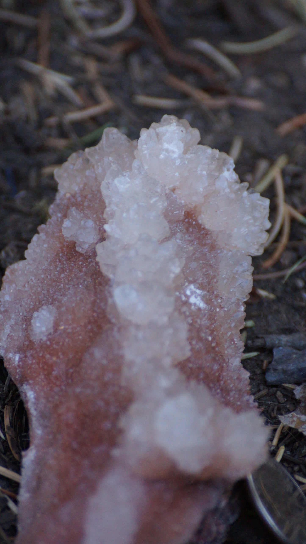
### how far away is the brown stick @ <208, 99> from the camera in this shot
Report lengths in cm. Return JSON.
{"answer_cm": 18.1}

### how far apart the curved dry stem @ <279, 208> and point <218, 280>
Report lengths in cm. Return JSON.
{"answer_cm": 3.8}

### Looking at this photo, is the white aragonite crystal @ <43, 322> farther from the camera than the curved dry stem @ <279, 208>? Return JSON.
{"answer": false}

### Camera-to-point <19, 326> range, in cm? Return JSON.
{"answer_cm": 12.8}

### Could you estimate how far point <115, 147> is from the camera, in cm? Return JSON.
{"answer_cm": 13.1}

### distance camera point <218, 280>
Report lengths in cm. Return JSON.
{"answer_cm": 12.7}

### please estimate depth for point <119, 459>
Report lengths in cm. Return JSON.
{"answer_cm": 11.0}

### Please give distance of the white aragonite crystal @ <43, 322> from the brown stick @ <208, 99>. Report lengths in cm. Return JSON.
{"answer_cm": 8.3}

